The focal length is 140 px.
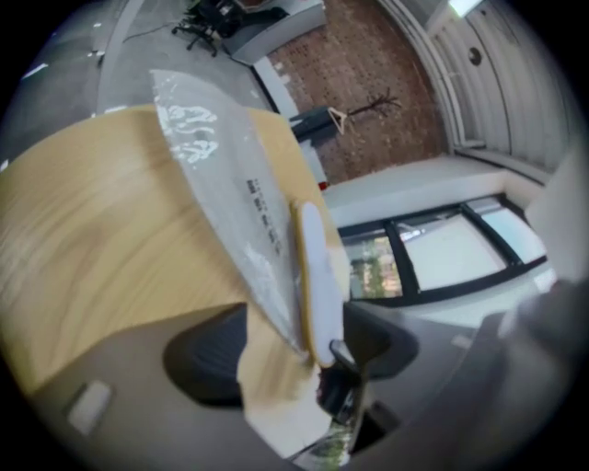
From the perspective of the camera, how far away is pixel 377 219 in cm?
128.6

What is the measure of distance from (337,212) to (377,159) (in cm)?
132.5

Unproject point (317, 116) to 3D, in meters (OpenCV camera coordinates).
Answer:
(0.290, -1.602, 1.519)

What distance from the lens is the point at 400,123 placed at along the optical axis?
4.546 ft

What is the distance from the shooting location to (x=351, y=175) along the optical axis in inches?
81.99

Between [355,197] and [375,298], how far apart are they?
105.6 cm

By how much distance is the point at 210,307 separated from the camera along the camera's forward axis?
0.307 ft

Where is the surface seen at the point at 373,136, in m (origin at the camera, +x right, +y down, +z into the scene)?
(1.155, -1.466, 1.645)

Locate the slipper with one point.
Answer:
(317, 276)

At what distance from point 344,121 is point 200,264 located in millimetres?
2450

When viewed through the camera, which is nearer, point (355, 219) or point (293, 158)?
point (293, 158)

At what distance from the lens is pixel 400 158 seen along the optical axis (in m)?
1.662

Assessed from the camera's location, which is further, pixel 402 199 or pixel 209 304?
pixel 402 199

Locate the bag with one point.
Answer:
[229,184]

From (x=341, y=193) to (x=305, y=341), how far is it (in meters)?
1.762

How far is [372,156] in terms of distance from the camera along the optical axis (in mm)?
1813

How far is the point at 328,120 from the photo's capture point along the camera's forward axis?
152.6 cm

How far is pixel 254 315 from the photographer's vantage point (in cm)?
12.7

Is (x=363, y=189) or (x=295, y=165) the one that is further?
(x=363, y=189)
